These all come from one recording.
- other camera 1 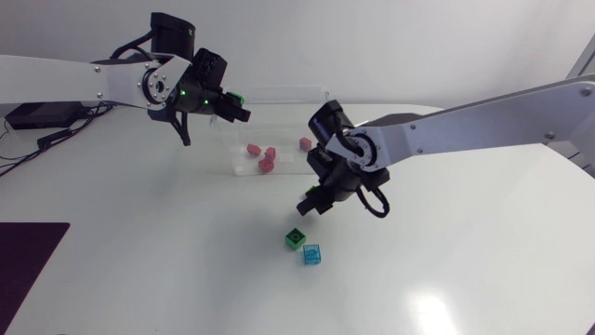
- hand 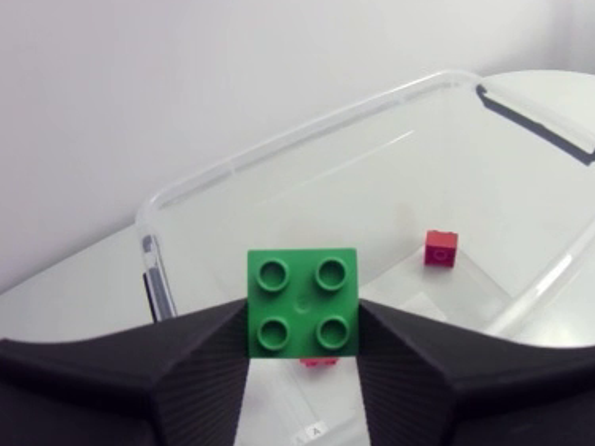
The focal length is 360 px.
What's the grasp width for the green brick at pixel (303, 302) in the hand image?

~3.1 centimeters

